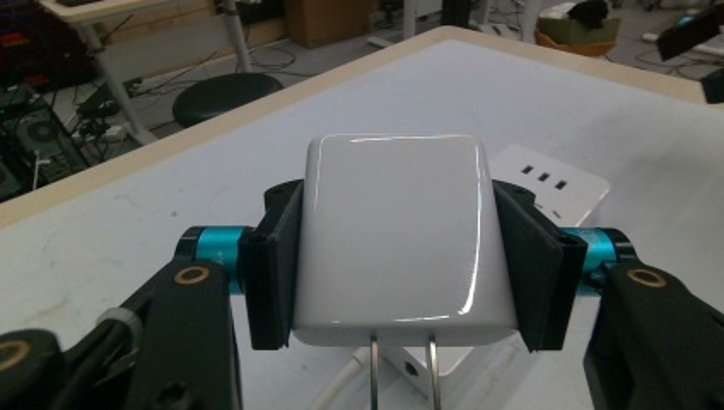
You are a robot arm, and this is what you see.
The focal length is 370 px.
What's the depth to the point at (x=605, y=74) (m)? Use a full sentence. The camera sees the point at (x=605, y=74) at a depth of 0.503 meters.
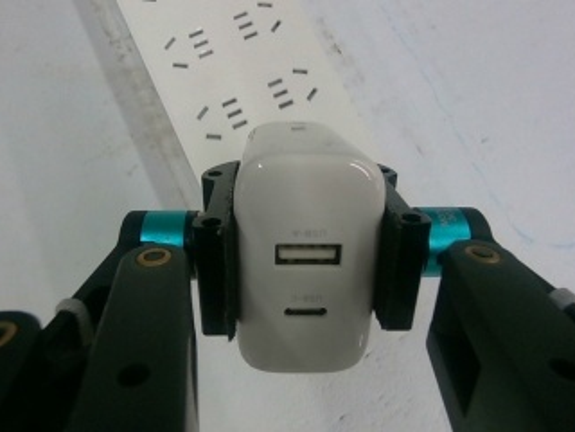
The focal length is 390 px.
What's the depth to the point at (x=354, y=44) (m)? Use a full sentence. The camera sees the point at (x=354, y=44) at a depth of 0.237 meters.
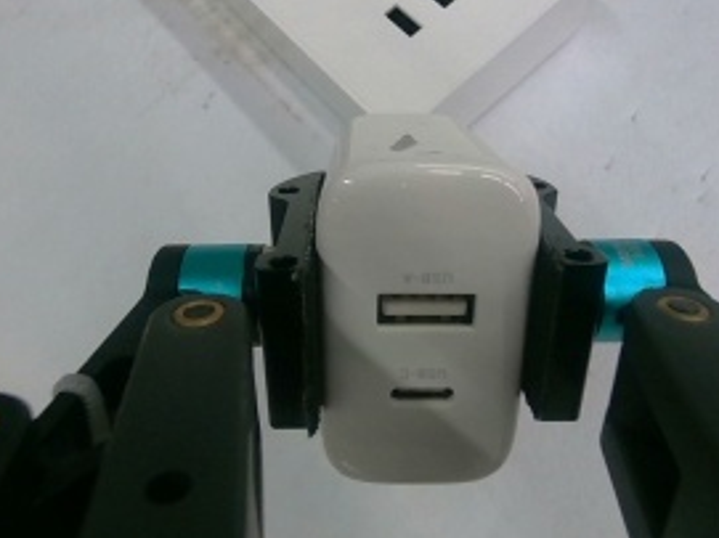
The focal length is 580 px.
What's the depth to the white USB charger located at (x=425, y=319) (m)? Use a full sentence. The camera sees the white USB charger located at (x=425, y=319) at a depth of 0.092 meters.
